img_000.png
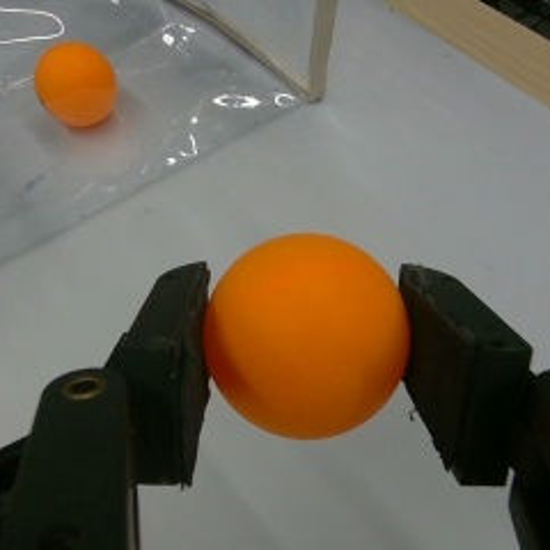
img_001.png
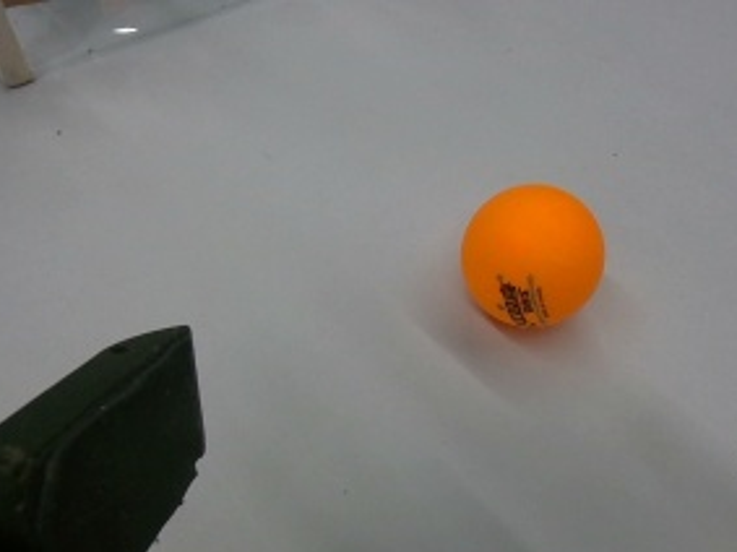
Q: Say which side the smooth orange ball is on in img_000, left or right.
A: Left.
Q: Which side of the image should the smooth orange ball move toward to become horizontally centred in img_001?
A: Left.
